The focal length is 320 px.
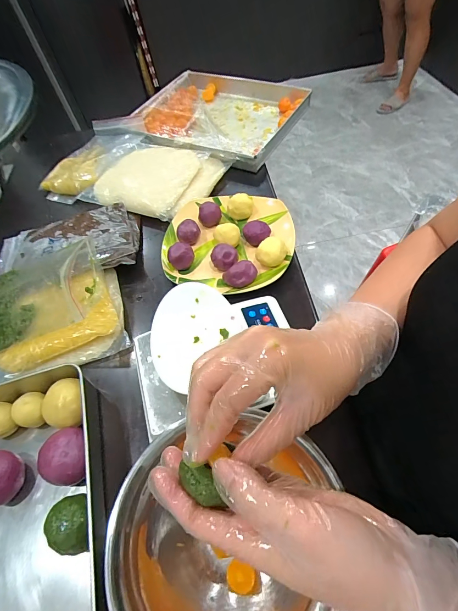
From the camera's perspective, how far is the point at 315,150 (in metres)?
2.025

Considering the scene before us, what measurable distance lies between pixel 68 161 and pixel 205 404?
0.740 meters

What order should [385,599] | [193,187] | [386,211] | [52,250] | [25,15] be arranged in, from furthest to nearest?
[25,15] → [386,211] → [193,187] → [52,250] → [385,599]

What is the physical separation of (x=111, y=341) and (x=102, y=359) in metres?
0.028

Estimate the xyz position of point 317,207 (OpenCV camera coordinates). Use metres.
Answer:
(0.469, -0.522, 1.704)

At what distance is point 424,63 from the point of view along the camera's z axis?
2.026 metres

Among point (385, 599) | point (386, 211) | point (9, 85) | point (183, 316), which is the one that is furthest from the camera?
point (386, 211)

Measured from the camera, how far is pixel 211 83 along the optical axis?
85.4 centimetres

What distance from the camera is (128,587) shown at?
0.853 feet

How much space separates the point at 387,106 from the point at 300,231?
130.6 centimetres

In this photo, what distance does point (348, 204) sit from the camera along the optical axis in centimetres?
169.3

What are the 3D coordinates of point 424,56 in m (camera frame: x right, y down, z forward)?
(1.238, -1.575, 2.024)

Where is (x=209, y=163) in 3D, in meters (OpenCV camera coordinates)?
(-0.040, -0.293, 0.661)

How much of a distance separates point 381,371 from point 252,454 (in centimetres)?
11.8

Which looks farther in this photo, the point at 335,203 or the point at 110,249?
the point at 335,203

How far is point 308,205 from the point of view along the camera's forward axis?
173.1cm

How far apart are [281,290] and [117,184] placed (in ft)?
1.331

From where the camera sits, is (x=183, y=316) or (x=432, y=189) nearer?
(x=183, y=316)

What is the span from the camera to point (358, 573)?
0.158 metres

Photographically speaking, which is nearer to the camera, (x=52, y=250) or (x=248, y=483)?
(x=248, y=483)

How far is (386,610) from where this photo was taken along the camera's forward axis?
15.9 centimetres

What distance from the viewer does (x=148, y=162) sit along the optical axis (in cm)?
67.4

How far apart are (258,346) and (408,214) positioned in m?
1.723
